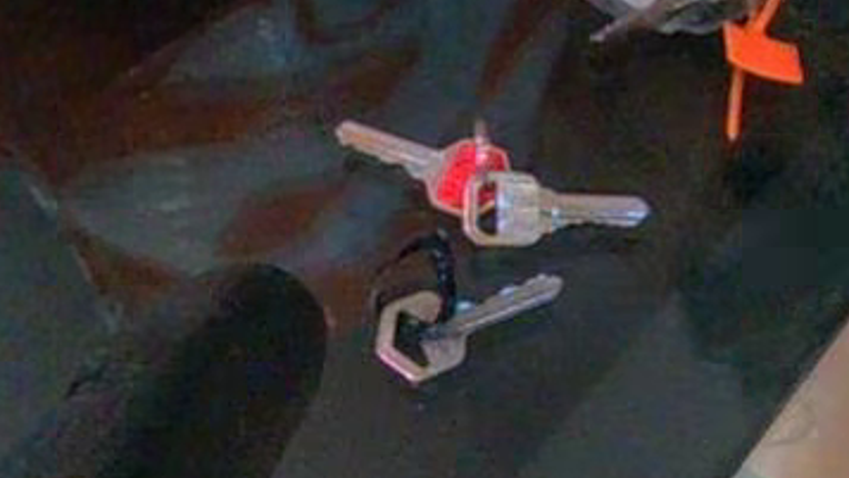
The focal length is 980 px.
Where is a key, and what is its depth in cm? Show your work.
Location: (510, 212)
Endpoints: (464, 209), (648, 209)
Size in the image = 648 - 464 = 184 px
True size ≈ 4.7 cm
Distance from the camera = focal length × true size / size in the image = 980 × 4.7 / 184 = 25.0 cm
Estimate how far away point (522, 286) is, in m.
0.242
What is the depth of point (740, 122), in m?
0.267
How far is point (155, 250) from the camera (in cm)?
24.9
